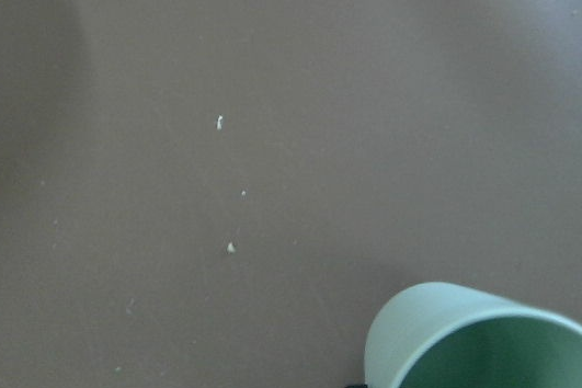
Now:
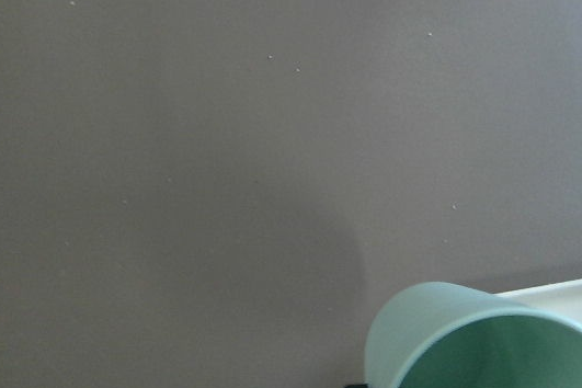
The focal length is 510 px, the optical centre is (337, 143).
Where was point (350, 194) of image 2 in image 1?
out of view
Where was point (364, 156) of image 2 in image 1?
out of view
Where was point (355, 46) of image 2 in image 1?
out of view
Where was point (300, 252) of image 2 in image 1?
out of view
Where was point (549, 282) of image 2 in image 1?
out of view
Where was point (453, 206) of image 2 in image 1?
out of view
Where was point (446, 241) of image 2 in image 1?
out of view
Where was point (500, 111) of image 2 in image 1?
out of view
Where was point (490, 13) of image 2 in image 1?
out of view
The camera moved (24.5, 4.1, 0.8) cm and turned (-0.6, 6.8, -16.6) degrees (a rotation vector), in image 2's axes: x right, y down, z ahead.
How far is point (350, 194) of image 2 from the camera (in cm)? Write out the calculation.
Match in image 1: out of view, so can't triangulate
Depth ≈ 28.2 cm
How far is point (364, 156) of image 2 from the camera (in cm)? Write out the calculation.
Match in image 1: out of view, so can't triangulate
Depth ≈ 28.9 cm
